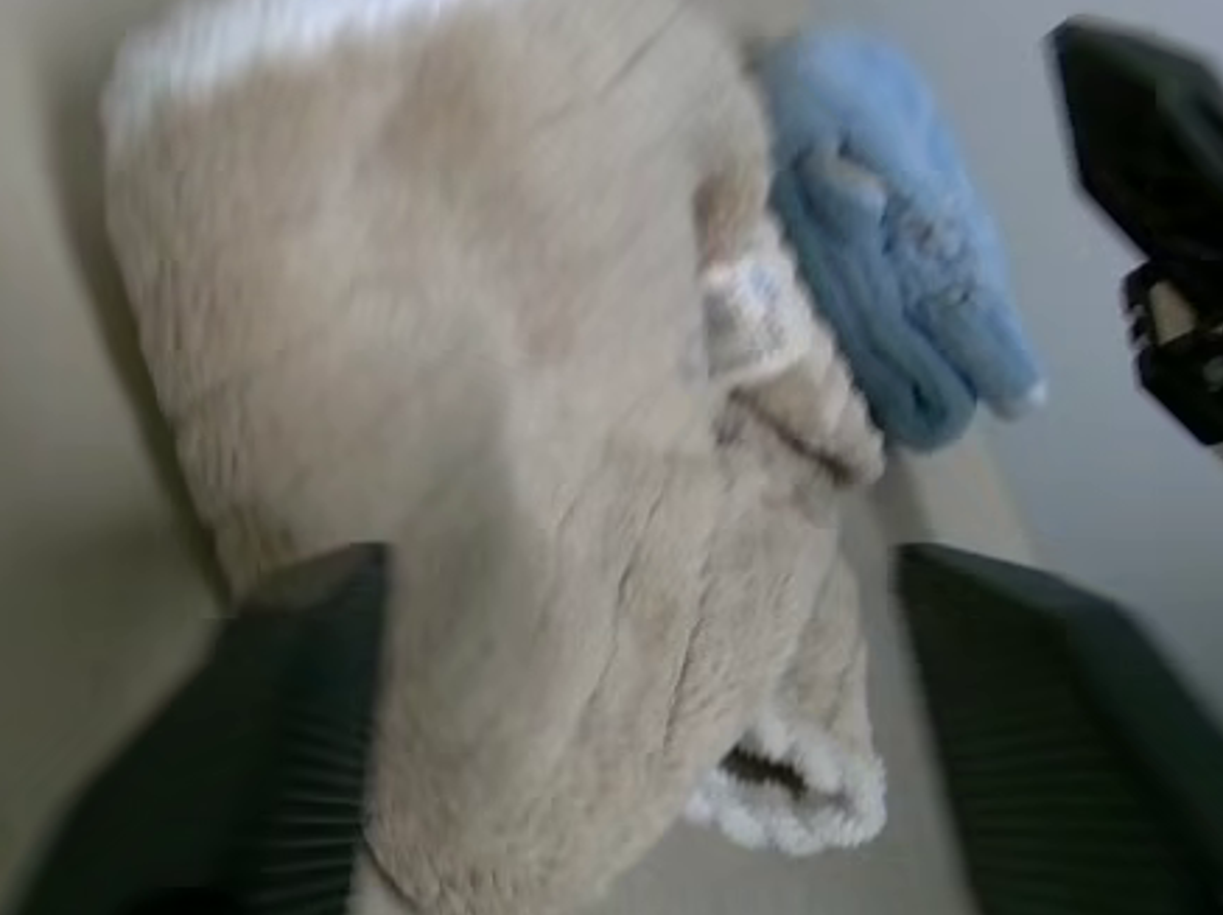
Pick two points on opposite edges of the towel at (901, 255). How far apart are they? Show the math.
Actual span ≈ 14.0 cm
Edges: (806, 35), (971, 418)
Apparent span = √((971 − 806)² + (418 − 35)²) = 417 px
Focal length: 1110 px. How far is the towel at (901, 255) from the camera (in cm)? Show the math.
Depth = focal length × actual span ÷ apparent span = 1110 × 14.0 ÷ 417 = 37.3 cm
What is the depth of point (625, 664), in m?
0.151
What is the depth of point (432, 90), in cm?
14.2
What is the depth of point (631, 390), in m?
0.165
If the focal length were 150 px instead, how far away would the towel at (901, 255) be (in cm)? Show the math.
Depth = focal length × actual span ÷ apparent span = 150 × 14.0 ÷ 417 = 5.0 cm
